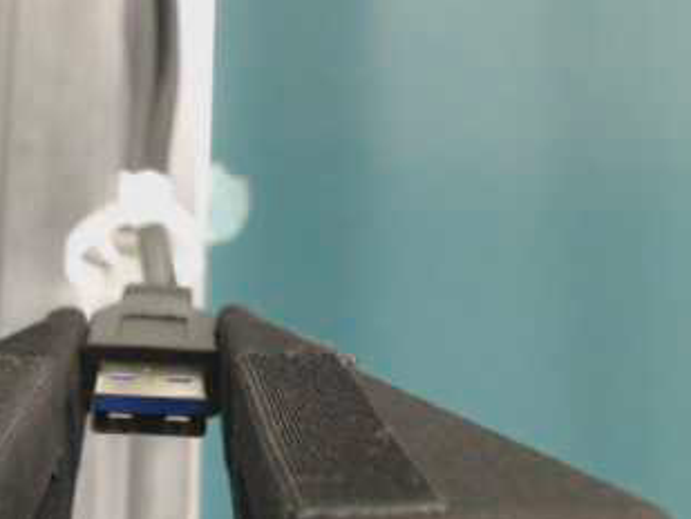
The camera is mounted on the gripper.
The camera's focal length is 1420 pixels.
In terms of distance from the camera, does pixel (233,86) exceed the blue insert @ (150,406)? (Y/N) Y
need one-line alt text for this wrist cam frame Dark gripper jaws hold a USB plug, with a blurred teal surface on the right.
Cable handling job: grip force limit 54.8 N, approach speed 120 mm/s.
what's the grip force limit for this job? The grip force limit is 54.8 N.
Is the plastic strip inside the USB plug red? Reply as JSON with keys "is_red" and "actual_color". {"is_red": false, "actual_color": "blue"}
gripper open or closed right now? It's closed on a cable connector, with the jaws held apart by its width.
